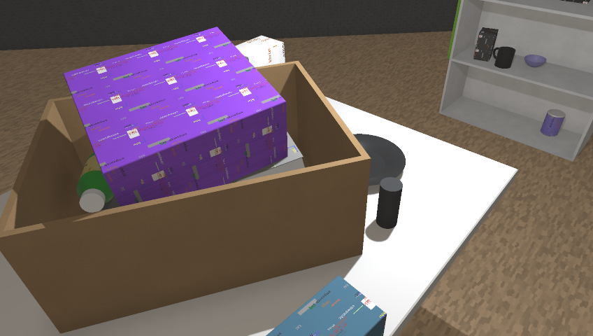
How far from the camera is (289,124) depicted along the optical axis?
768mm

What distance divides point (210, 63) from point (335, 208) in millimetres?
245

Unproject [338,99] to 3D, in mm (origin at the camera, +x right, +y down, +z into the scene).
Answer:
(238, -384, 2303)

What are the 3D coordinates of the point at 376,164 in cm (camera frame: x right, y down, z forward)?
(14.4, -0.6, 73.7)

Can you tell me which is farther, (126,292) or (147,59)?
(147,59)

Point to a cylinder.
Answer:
[389, 202]

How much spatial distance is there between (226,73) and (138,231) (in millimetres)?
216

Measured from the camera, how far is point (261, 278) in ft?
1.80

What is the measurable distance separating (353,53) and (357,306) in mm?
2567

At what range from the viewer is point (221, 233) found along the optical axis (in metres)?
0.48

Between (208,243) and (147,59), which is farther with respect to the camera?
(147,59)

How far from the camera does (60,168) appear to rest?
1.948 feet

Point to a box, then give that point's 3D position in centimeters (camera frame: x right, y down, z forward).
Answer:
(179, 117), at (-13.1, -5.7, 45.9)

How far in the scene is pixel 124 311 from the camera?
511 millimetres

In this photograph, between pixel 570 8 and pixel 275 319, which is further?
pixel 570 8

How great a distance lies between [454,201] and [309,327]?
13.97 inches

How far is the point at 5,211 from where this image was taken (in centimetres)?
42.9

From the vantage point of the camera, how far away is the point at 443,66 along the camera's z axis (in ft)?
8.49

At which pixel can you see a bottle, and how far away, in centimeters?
(93,187), 55.8 centimeters

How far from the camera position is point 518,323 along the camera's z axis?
47.10 inches
